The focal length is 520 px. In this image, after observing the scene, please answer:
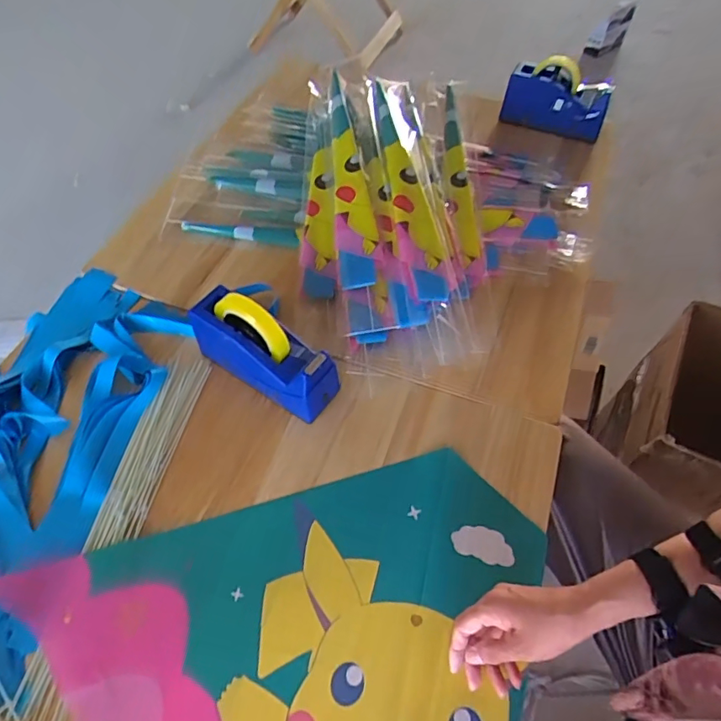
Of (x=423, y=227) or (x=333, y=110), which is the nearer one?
(x=423, y=227)

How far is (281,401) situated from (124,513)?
231mm

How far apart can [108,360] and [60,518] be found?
0.777 ft

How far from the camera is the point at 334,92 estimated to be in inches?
40.23

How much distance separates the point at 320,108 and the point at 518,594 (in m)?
0.967

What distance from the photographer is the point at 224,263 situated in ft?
2.982

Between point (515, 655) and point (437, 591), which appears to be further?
point (437, 591)

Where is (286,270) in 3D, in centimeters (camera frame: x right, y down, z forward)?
(-12.4, -15.1, 86.6)

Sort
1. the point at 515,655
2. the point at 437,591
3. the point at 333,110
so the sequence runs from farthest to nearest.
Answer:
the point at 333,110
the point at 437,591
the point at 515,655

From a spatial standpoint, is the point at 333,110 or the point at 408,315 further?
the point at 333,110

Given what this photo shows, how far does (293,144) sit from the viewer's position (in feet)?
3.499

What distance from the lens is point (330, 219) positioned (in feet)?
2.834

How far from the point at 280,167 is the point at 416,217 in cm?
33.9

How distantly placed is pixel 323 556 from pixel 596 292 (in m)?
0.836

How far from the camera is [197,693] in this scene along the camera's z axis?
51.9cm

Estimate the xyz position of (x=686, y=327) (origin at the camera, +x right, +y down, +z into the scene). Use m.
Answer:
(0.576, -0.059, 0.915)

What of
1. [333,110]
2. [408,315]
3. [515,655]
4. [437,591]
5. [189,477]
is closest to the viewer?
[515,655]

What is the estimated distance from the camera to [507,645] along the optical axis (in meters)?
0.488

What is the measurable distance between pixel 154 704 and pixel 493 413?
510 mm

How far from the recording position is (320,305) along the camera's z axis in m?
0.799

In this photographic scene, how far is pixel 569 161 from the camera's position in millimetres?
1081

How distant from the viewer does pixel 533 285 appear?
0.856 m

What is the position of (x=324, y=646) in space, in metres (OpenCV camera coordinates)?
(-0.037, 0.300, 0.543)
